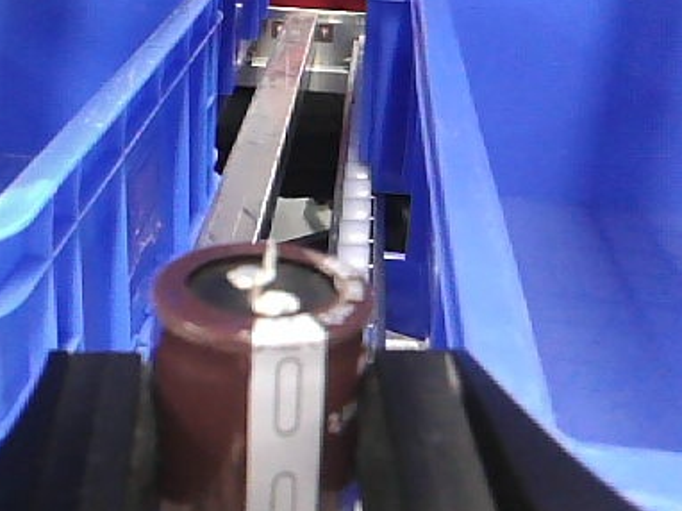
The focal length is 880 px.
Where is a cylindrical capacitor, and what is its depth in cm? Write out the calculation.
Pixel: (259, 360)
Edge pixels: (159, 430), (354, 430)
Size in pixels = 354 - 159 = 195 px
Real size: about 2.3 cm
Distance = focal length * real size / size in pixels = 880 * 2.3 / 195 = 10.4 cm
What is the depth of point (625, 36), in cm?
58.2
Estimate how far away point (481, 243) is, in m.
0.25
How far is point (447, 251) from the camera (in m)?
0.26
